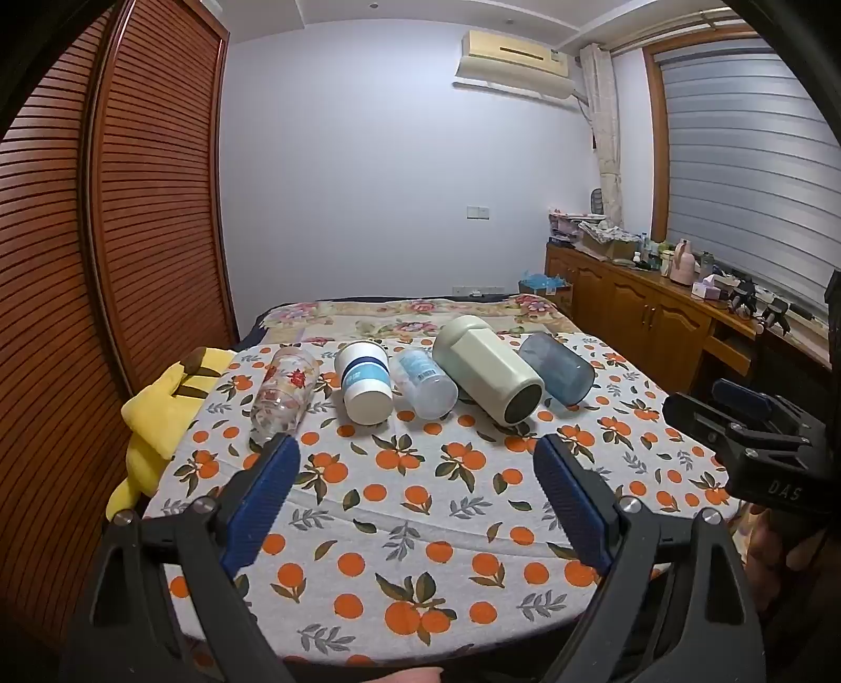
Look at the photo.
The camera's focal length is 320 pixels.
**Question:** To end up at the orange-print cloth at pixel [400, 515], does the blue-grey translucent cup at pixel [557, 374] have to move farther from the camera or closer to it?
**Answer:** closer

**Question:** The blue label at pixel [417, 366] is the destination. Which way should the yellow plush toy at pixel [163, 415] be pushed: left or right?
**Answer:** right

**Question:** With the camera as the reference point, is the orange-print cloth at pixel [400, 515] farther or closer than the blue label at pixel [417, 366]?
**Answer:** closer

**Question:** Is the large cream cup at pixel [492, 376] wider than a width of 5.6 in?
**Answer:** No

